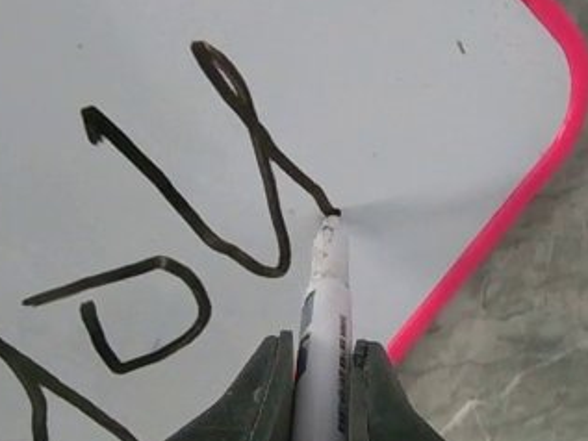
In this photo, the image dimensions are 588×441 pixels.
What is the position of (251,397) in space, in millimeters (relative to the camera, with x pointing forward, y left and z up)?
(113, 6, -25)

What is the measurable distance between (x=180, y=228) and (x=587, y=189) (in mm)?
118

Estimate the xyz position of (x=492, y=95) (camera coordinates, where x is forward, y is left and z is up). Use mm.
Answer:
(187, -47, 29)

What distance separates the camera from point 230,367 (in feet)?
0.65

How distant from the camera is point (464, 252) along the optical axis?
0.21 metres

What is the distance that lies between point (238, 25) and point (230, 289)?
0.202 feet

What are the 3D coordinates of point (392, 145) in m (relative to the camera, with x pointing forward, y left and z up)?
(0.186, -0.023, 0.017)

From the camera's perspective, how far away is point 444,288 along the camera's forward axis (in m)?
0.21

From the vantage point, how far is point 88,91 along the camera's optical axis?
15.9cm

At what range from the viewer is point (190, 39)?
0.16 m

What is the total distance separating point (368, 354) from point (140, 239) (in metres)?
0.07

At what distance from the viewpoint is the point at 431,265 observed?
20.7 centimetres

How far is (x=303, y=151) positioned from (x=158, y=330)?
0.05m

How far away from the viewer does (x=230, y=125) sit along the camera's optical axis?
17.2 centimetres

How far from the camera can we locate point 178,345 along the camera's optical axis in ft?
0.63

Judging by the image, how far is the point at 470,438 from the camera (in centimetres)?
22.6

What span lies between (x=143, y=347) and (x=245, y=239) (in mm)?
35
